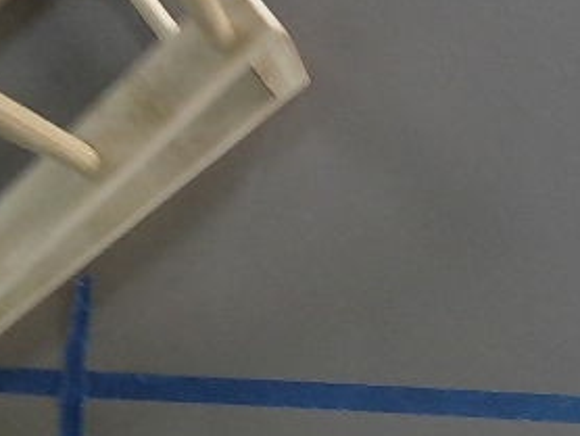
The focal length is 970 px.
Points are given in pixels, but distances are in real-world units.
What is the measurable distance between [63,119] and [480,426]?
0.647 feet

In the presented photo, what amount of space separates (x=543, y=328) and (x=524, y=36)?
11.1cm

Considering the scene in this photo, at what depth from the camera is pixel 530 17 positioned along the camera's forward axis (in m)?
0.366

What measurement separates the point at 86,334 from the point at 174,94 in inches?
4.48

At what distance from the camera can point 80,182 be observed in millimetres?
320

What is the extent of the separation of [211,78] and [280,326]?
10.8 cm

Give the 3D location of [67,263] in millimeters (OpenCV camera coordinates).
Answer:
(-82, 17, 365)

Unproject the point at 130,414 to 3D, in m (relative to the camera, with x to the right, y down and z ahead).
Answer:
(-0.060, 0.073, 0.373)

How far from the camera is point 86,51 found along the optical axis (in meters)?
0.383

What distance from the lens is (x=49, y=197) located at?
1.073ft

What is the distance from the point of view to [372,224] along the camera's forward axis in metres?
0.368

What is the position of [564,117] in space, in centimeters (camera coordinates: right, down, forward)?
(10.4, -3.8, 36.2)

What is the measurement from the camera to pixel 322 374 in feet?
1.202

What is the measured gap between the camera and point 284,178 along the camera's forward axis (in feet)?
1.221

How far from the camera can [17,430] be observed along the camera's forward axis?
1.237ft

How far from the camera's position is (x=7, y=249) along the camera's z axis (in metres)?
0.334

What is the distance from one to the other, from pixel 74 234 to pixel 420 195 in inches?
5.08

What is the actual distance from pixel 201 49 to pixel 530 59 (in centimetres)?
13.4
